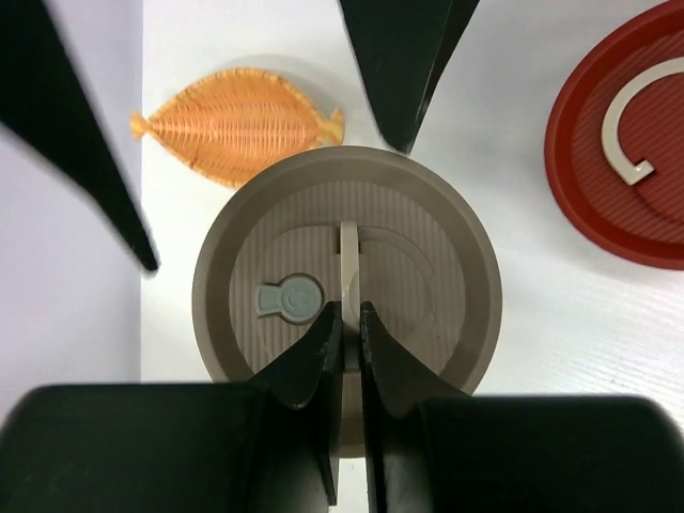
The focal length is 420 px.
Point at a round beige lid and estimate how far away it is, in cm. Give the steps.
Pixel: (267, 273)
Edges: (198, 259), (498, 273)
Span in pixels = sqrt((498 - 198)**2 + (273 - 259)**2) = 300 px
True span ~ 11.0 cm
Distance = focal length * true span / span in pixels = 420 * 11.0 / 300 = 15.4 cm
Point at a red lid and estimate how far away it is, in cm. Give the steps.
Pixel: (616, 123)
Edges: (614, 32), (614, 252)
Span in pixels = 252 - 32 = 220 px
True span ~ 9.8 cm
Distance = focal length * true span / span in pixels = 420 * 9.8 / 220 = 18.7 cm
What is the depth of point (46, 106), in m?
0.07
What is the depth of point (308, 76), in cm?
36.4
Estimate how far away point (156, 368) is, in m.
0.62
